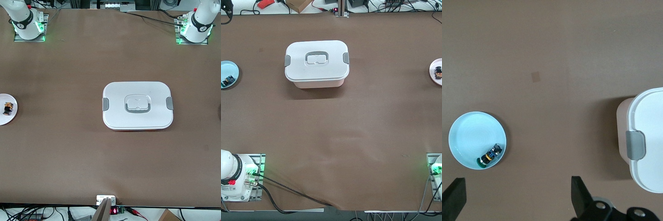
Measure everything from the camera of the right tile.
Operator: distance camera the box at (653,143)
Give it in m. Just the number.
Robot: 0.384
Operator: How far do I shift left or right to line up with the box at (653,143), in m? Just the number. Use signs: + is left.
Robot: -0.278
